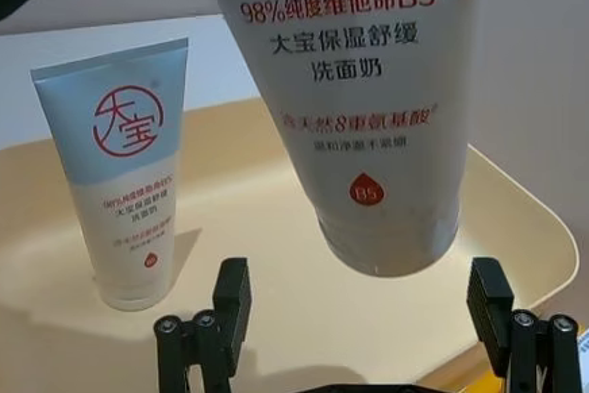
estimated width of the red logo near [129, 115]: 3.4 cm
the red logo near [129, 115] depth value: 26.8 cm
